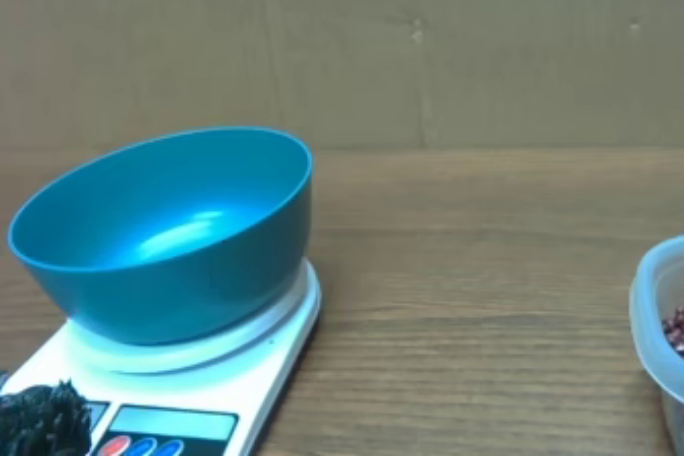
<question>If the camera pans right, does the white kitchen scale seen at (180, 395) leave the frame earlier or later than whatever is at the centre right now?</question>
<answer>Earlier.</answer>
<question>With 12 o'clock as straight ahead, which is closer to the direction of the white kitchen scale seen at (180, 395) for a viewer at the camera looking where it looks: 9 o'clock or 3 o'clock?</question>
<answer>9 o'clock.</answer>
